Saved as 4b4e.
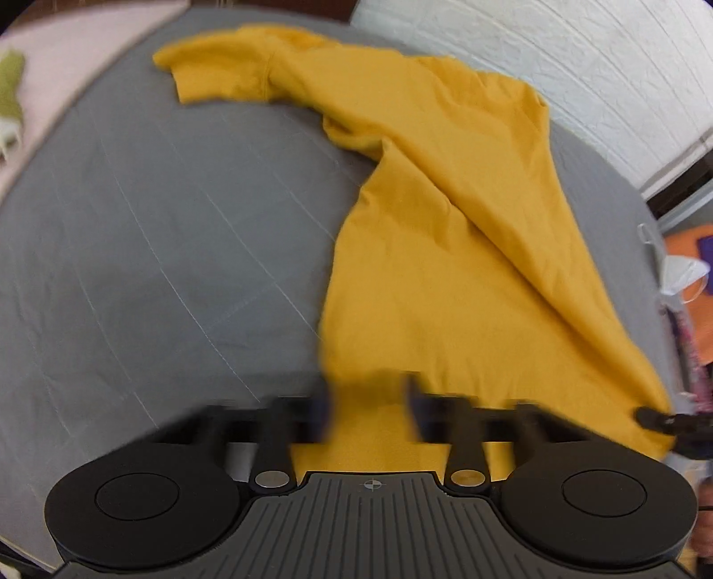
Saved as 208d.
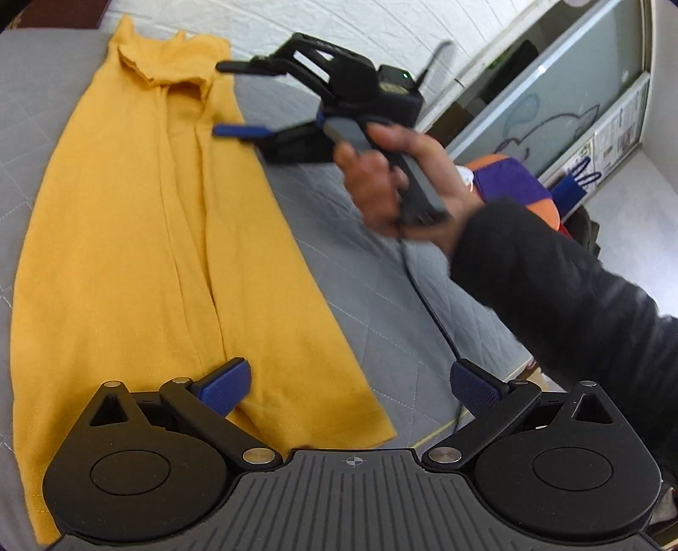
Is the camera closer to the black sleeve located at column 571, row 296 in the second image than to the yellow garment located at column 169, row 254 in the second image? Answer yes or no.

no

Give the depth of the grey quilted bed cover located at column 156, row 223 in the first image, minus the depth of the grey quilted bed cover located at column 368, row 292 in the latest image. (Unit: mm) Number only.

-100

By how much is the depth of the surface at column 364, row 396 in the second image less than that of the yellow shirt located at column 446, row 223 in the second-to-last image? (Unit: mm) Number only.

42

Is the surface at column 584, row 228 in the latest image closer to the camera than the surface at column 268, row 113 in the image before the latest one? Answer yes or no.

no

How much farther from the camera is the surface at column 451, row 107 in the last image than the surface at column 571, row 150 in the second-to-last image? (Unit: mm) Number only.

345

